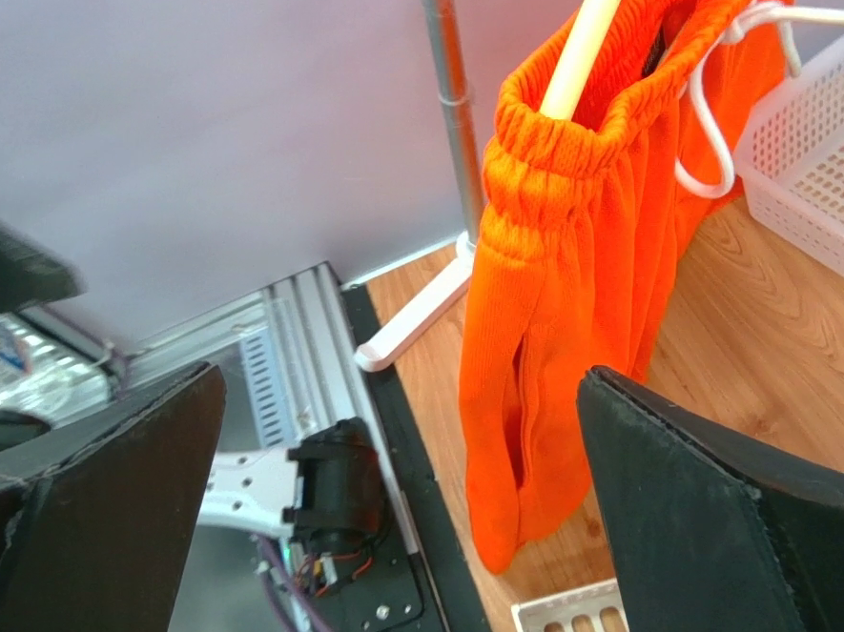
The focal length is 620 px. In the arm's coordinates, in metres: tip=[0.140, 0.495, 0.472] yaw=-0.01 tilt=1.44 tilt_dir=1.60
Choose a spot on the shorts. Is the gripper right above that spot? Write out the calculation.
Shorts: at (554, 282)
Spot straight below the gripper: (532, 601)
Gap right in the image: about 0.043 m
Gap up in the image: about 0.058 m
Image right, in the arm's axes = (cos(yaw), sin(yaw)) = (cos(-0.01), sin(-0.01)) = (1.000, -0.010)
Image up, in the arm's axes = (-sin(yaw), cos(yaw)) = (0.010, 1.000)
Move = gap right * image right + gap up * image up = 0.043 * (1.000, -0.010) + 0.058 * (0.010, 1.000) = (0.044, 0.058) m
New position = tip + move = (0.140, 0.495) + (0.044, 0.058) = (0.184, 0.553) m
Distance to move = sqrt(0.044^2 + 0.058^2) = 0.073 m
Lined up (within 0.02 m)? 0.073 >= 0.02, so no
